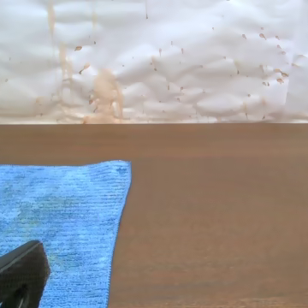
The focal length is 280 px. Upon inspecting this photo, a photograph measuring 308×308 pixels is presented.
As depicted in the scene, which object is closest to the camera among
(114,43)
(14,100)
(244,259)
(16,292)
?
(16,292)

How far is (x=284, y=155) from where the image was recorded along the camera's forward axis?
1.583 feet

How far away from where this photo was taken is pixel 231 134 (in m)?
0.561

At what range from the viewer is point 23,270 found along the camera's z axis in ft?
0.293

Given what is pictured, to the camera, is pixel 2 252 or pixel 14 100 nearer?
pixel 2 252

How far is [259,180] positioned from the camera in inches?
16.64

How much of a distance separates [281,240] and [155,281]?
0.515 ft

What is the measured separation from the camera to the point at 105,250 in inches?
12.37

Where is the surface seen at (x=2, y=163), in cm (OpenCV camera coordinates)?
(-25.3, 1.7, 48.4)

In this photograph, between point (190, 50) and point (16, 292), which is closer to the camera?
point (16, 292)

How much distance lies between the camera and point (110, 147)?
526 mm

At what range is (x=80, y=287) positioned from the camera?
27.4cm

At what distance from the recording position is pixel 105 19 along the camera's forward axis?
52.8cm

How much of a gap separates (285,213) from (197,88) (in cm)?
32.4

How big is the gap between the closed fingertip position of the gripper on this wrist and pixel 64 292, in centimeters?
21.9

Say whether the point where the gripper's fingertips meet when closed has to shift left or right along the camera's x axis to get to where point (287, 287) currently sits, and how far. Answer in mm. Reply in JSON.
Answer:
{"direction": "right", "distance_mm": 126}

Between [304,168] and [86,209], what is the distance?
13.77 inches

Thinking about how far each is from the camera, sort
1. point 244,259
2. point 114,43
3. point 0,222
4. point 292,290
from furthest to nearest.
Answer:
point 114,43
point 0,222
point 244,259
point 292,290

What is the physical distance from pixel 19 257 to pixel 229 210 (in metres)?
0.315

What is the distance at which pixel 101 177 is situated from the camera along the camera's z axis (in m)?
0.434

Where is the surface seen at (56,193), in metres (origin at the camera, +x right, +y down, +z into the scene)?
(-0.137, 0.057, 0.405)

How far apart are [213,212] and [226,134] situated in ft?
0.789

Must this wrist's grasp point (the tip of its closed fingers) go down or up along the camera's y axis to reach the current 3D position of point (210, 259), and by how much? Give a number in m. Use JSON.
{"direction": "down", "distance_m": 0.079}

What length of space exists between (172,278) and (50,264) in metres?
0.130

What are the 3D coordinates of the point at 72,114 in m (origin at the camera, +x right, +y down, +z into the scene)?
(-0.176, -0.086, 0.616)

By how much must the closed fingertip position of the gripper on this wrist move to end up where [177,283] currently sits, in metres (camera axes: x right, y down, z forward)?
(0.017, 0.094, 0.180)

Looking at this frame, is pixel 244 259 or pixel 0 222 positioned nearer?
pixel 244 259
